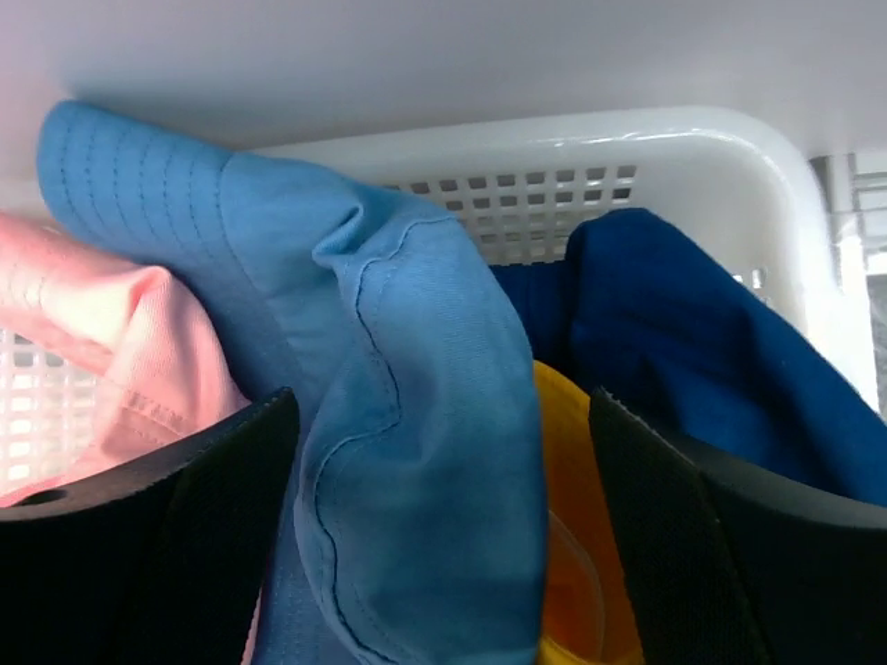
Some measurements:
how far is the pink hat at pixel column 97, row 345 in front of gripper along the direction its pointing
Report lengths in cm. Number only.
3.0
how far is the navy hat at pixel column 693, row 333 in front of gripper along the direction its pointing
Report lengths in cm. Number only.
1.8
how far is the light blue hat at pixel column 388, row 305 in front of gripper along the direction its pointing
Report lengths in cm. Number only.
0.8
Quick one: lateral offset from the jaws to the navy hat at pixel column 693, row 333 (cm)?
right 7.2
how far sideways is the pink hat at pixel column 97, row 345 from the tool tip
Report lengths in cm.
left 11.8
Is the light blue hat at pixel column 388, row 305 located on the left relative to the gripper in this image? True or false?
True.
